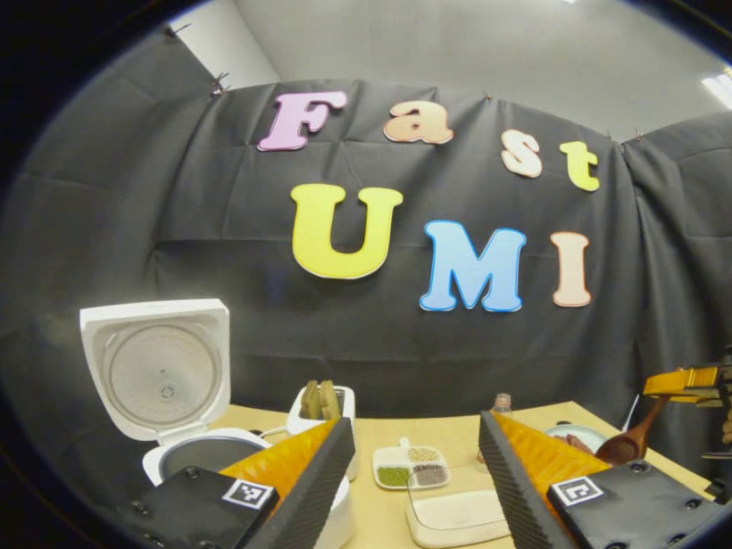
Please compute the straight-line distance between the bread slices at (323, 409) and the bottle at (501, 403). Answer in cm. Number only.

37.4

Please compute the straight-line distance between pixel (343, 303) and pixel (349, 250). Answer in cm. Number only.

19.1

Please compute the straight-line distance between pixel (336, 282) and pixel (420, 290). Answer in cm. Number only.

26.4

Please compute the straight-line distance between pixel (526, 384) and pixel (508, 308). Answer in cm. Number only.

34.1

